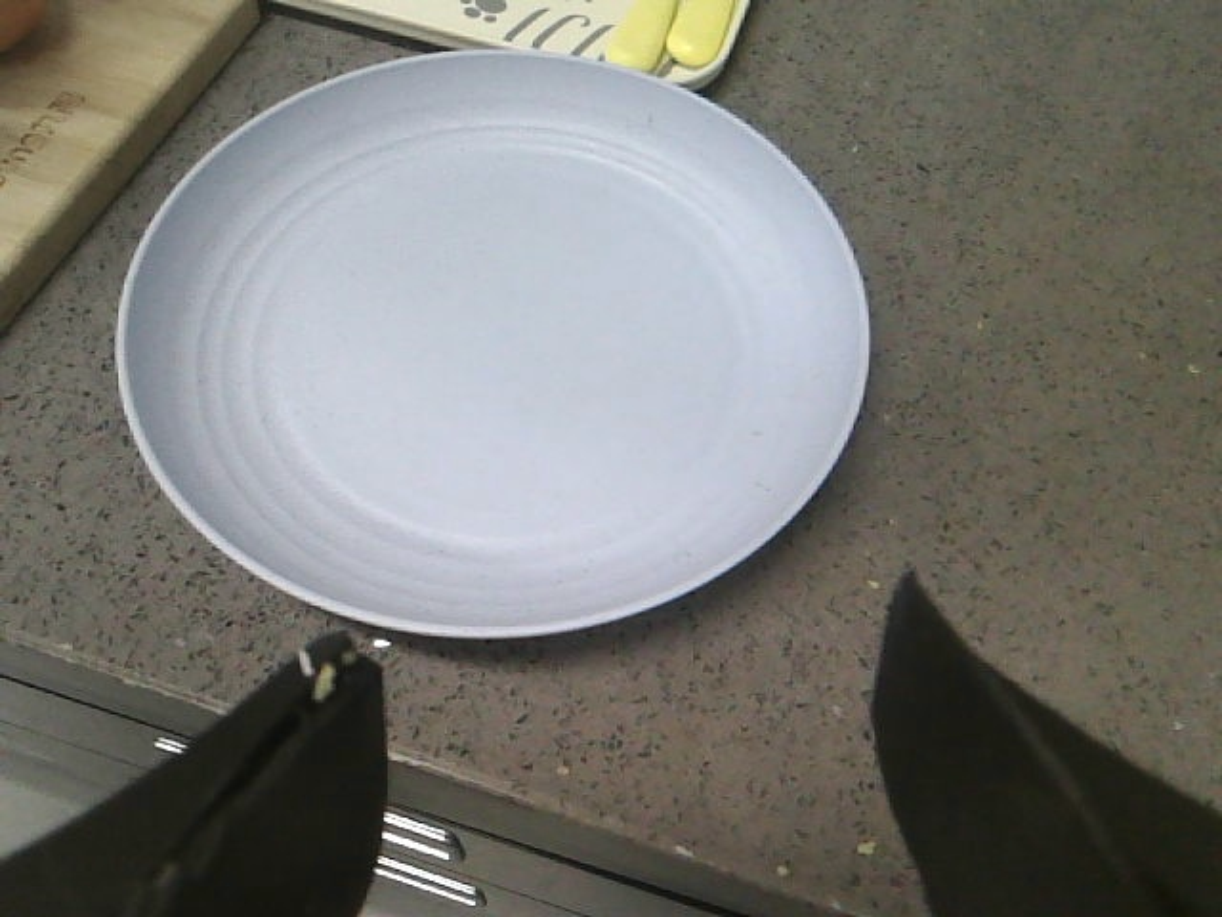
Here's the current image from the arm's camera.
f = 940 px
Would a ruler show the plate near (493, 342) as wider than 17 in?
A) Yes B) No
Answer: B)
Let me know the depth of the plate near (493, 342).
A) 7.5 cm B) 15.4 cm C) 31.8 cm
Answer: C)
